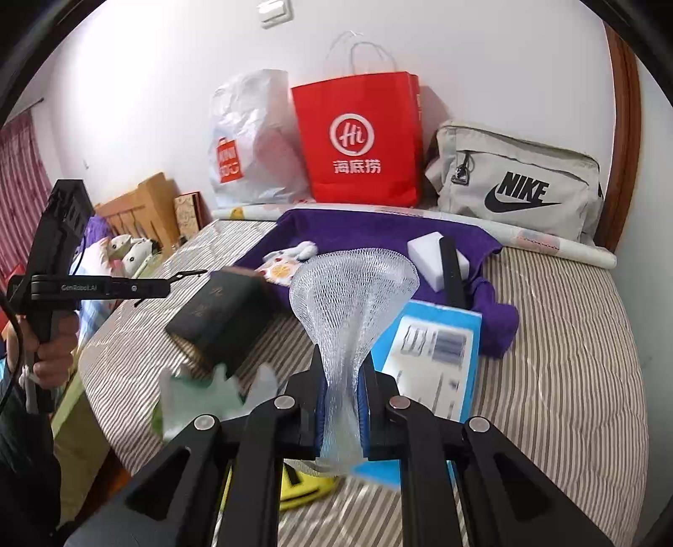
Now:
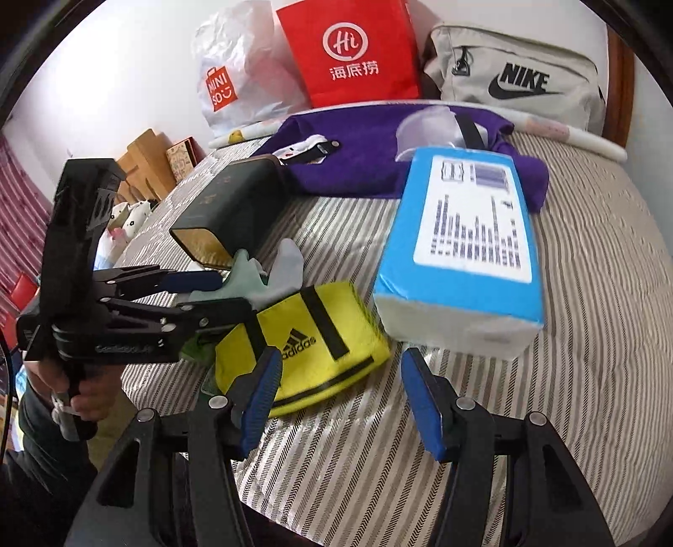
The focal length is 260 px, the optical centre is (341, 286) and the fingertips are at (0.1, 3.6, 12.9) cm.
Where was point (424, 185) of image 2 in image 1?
[384, 356]
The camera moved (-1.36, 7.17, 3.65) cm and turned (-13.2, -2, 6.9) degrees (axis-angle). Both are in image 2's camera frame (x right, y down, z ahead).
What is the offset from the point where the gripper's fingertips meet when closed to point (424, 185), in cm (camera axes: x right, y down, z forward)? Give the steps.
Same point in image 1: (384, 356)
Lens distortion: too large to triangulate
Estimated depth ≈ 16.1 cm
Right of the camera ≈ 5.6 cm
Down from the camera ≈ -6.9 cm
From the fingertips = (right, down, depth) − fingertips = (5.6, -6.9, 16.1) − (0.1, 3.6, 12.9) = (5.5, -10.5, 3.2) cm
Is that point where the fingertips would close? no
